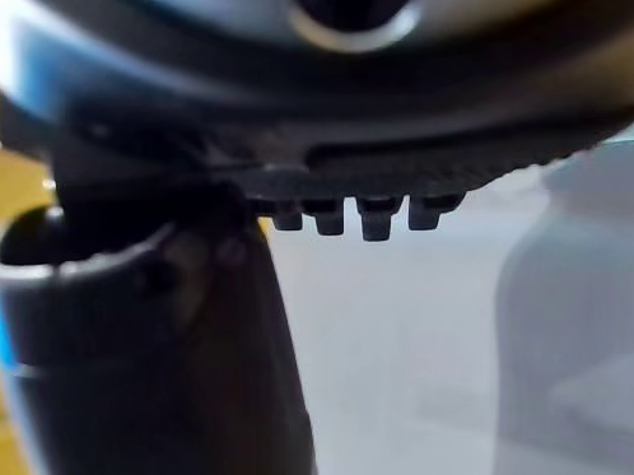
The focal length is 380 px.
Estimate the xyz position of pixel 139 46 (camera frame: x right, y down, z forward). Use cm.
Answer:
(-2.5, -2.7, 5.5)

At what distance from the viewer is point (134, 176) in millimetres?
64

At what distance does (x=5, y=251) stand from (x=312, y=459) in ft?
0.233

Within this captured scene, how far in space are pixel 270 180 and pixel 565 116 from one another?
0.050m

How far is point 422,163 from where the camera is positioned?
2.67 inches

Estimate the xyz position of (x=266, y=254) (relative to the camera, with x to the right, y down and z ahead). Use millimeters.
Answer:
(-10, 3, 76)

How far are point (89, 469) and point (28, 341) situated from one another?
2.3cm

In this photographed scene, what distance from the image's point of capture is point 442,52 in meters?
0.057

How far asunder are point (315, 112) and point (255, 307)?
3.3cm

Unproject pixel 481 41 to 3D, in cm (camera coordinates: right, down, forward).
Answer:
(2.3, -2.8, 5.6)

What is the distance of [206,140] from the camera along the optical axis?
0.062 metres

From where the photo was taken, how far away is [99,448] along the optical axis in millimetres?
51

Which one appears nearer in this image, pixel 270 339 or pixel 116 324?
pixel 116 324

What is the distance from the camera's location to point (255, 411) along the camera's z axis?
0.208ft

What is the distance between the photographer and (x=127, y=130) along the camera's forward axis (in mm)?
61

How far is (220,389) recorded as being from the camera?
53 mm

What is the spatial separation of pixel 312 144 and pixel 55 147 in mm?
41

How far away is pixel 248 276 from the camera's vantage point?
0.216 ft
